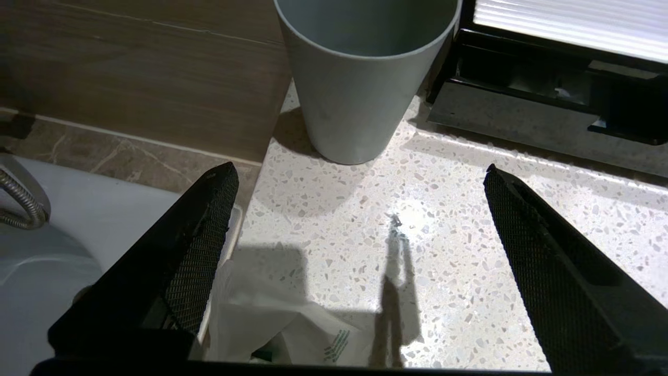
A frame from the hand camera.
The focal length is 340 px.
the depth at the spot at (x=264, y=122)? 39.3 cm
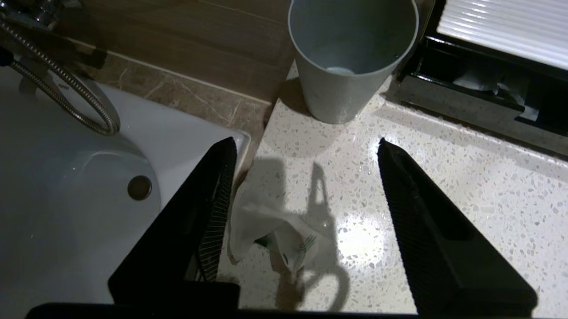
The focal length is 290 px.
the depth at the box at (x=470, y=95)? 21.0 cm
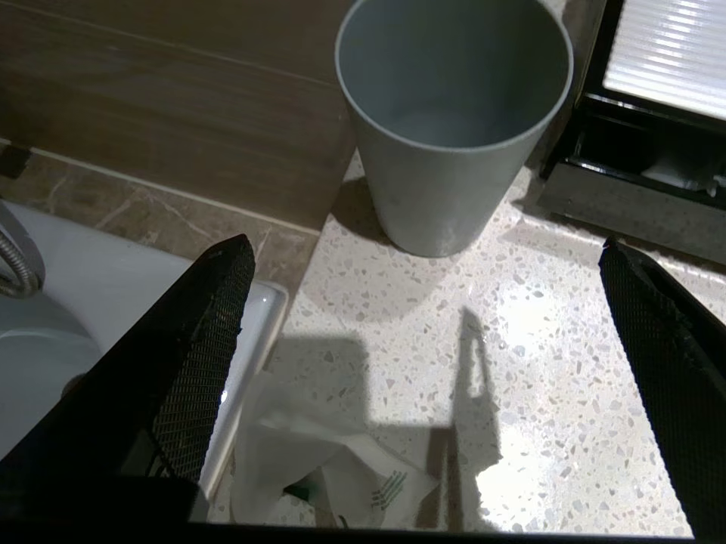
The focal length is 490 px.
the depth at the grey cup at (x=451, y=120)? 22.4 cm
